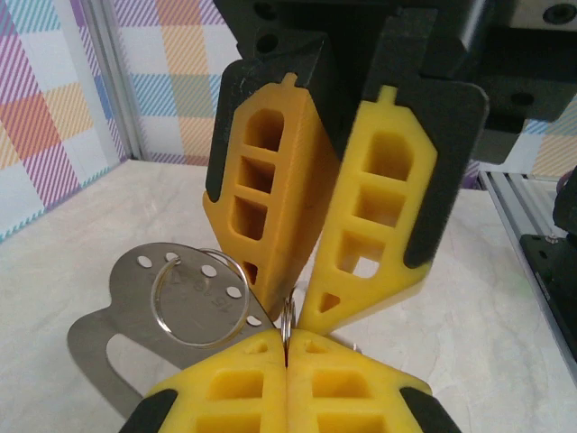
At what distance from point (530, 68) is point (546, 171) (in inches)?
26.84

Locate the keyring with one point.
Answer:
(286, 317)

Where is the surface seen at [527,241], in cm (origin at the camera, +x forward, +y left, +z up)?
(46.4, -32.4, -3.1)

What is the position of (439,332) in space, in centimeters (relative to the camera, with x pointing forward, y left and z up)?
(35.7, -15.8, -11.6)

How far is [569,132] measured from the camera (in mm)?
591

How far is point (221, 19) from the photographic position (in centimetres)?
64.4

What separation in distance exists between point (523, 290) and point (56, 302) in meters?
0.54

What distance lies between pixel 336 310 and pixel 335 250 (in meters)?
0.01

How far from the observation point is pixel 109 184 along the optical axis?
666 millimetres

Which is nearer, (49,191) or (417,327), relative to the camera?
(417,327)

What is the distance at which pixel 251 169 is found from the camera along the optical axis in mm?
99

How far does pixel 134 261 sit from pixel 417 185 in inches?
3.19

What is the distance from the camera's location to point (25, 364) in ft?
1.11

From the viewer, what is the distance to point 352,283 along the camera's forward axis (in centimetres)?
8.5

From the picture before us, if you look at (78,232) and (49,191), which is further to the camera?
(49,191)

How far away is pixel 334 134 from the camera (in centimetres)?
11.0

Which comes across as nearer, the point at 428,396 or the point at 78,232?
the point at 428,396

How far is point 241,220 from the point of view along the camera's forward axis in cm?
10.2
